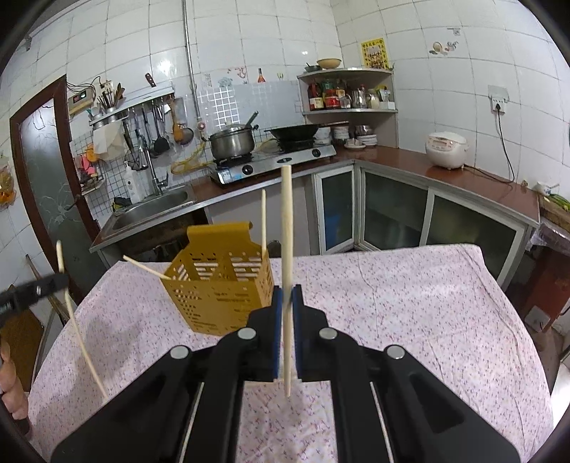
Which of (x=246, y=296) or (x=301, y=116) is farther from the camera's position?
(x=301, y=116)

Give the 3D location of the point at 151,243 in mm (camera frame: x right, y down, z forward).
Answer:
(-663, 45, 937)

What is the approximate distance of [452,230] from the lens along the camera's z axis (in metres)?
0.849

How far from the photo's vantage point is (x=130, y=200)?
45.92 inches

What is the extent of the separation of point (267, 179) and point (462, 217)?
975mm

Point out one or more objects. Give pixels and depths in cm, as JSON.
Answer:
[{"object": "floral tablecloth", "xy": [410, 303], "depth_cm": 32.8}, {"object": "yellow slotted utensil holder", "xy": [217, 289], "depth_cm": 26.8}]

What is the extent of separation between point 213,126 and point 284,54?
83.6 centimetres

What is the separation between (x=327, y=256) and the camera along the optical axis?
48.2 centimetres

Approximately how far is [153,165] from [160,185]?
0.517 ft

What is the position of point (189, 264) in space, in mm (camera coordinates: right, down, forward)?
(-164, 52, 348)

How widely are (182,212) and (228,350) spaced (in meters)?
0.937

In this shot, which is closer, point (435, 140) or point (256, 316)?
point (256, 316)

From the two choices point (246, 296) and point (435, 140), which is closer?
point (246, 296)

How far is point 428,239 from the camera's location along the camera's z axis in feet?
3.208

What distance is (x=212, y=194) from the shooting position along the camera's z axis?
0.991 metres

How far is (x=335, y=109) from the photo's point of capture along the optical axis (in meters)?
1.416

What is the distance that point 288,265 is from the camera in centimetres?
12.7

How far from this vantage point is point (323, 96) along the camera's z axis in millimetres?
1454
